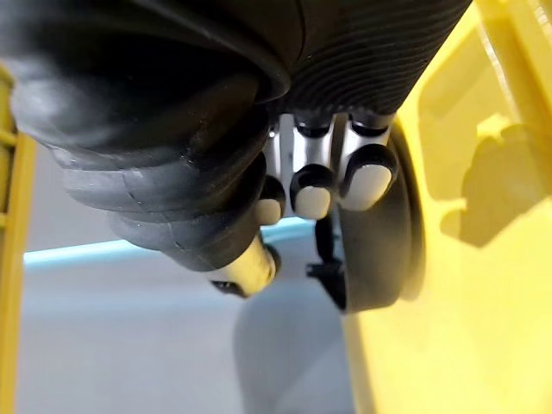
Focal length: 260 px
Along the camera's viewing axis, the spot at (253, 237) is 0.094m out.
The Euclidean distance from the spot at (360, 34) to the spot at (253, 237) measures 0.066m.
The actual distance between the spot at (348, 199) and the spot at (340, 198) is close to 0.004m.
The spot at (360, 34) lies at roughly 0.060m from the camera.
